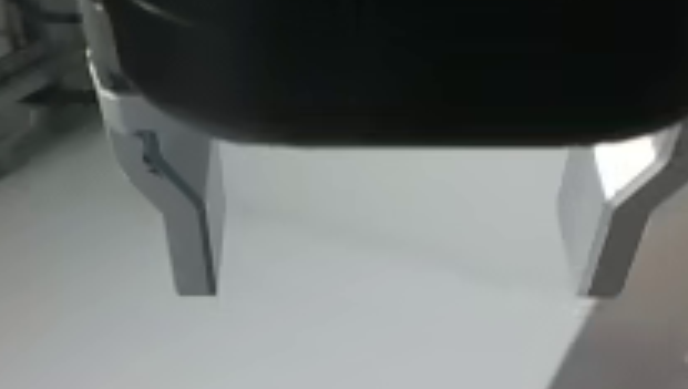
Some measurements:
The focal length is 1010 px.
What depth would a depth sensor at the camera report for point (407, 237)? 1.69 meters.
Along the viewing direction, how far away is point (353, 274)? 1.68 meters.
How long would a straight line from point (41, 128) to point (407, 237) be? 0.91 meters.
